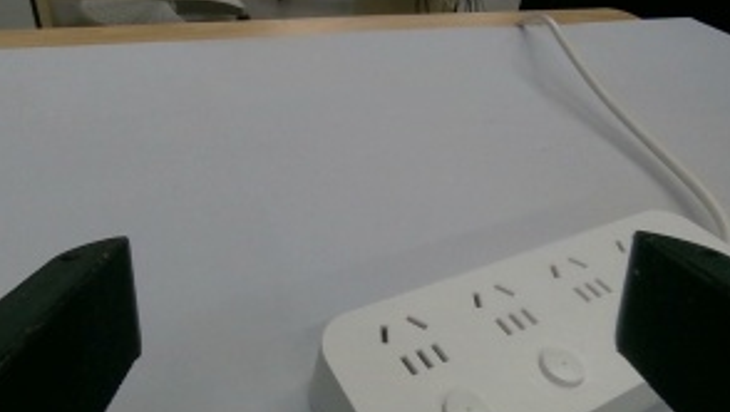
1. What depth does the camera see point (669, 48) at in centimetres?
59.6
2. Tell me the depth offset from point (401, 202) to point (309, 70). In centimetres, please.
12.5
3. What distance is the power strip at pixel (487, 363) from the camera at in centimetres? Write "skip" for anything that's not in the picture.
18.3
